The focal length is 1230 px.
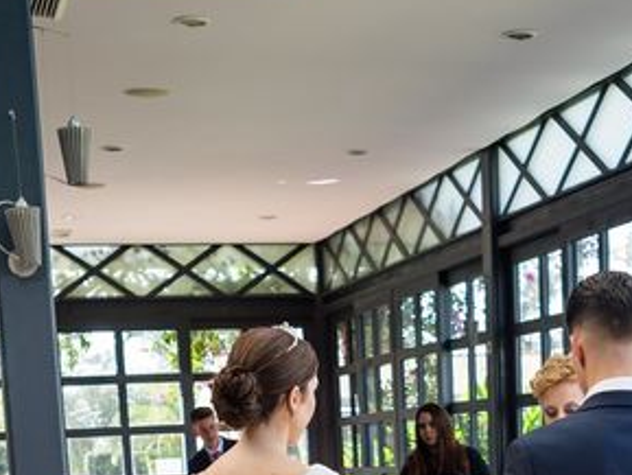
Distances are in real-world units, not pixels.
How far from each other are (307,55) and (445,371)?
138 inches

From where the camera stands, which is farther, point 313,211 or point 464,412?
point 313,211

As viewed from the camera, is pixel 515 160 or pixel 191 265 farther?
pixel 191 265

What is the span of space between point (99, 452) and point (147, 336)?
3.49 ft

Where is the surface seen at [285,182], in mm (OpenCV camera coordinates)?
(-198, -359, 8255)

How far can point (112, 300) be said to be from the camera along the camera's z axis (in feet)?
35.1

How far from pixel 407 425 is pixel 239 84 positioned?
13.2ft

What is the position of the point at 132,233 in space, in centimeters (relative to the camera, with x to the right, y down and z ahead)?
(-148, -3, 1018)

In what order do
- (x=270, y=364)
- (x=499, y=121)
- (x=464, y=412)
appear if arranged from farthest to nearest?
(x=464, y=412) > (x=499, y=121) > (x=270, y=364)

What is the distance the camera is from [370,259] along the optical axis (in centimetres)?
986

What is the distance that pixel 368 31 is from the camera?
16.6 ft

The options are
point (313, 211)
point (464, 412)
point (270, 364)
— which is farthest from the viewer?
point (313, 211)

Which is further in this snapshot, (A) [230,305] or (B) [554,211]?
(A) [230,305]

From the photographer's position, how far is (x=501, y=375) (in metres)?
7.13

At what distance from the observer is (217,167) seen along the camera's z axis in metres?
7.70

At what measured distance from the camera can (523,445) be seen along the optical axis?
6.84 ft

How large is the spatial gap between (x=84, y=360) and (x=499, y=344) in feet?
15.1

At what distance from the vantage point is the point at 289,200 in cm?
895

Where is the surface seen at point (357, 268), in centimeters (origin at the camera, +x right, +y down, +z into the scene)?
(35, 25, 1017)

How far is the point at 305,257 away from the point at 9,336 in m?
7.97

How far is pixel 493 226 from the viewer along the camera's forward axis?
7304 mm

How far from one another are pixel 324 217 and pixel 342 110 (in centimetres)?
352

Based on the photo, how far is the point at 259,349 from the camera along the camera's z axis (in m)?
2.45
